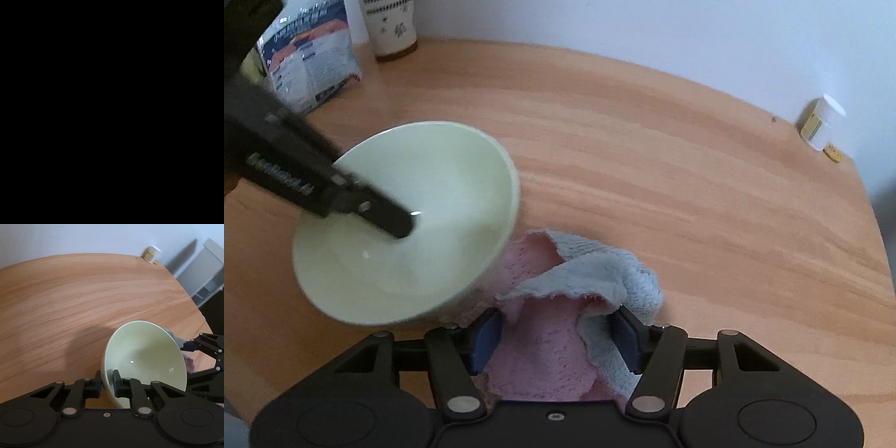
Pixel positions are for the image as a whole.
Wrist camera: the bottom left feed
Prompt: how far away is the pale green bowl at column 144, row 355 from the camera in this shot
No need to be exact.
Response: 19 cm

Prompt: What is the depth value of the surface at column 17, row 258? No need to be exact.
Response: 19 cm

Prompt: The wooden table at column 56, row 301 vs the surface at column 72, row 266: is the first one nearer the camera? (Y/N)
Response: Y

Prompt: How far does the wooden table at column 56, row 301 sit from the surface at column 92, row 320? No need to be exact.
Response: 7 cm

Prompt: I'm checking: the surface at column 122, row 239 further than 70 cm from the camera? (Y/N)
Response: N

